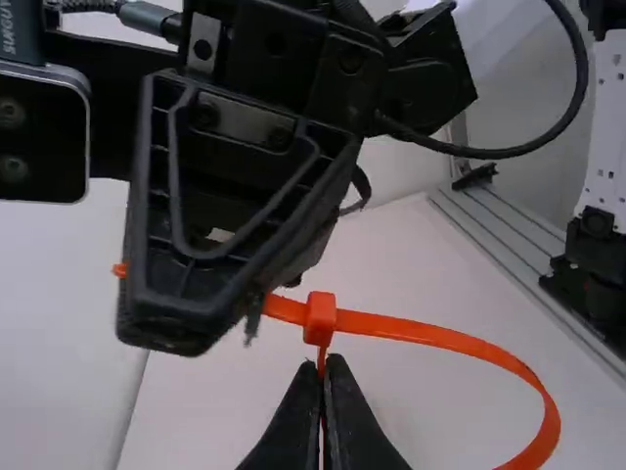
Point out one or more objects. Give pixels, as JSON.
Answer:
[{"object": "strap", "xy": [469, 350]}]

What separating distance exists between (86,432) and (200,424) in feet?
0.52

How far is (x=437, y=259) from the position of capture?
2.417ft

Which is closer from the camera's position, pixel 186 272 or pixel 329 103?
pixel 186 272

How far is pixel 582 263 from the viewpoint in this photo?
434 millimetres

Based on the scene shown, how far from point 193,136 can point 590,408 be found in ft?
1.75

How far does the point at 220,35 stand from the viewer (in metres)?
0.12

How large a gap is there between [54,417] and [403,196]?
0.82 metres

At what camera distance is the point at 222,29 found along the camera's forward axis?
118 mm

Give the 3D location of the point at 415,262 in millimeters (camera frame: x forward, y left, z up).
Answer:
(750, -184, -47)

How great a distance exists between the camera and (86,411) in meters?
0.56

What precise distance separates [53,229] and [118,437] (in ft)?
1.17

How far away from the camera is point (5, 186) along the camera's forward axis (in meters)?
0.12

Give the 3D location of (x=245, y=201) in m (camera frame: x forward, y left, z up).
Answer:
(0.118, 0.023, 0.012)

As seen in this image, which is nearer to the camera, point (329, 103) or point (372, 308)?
point (329, 103)

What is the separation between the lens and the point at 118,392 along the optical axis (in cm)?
64.4

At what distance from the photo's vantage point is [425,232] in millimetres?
825

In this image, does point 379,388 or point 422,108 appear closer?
point 422,108
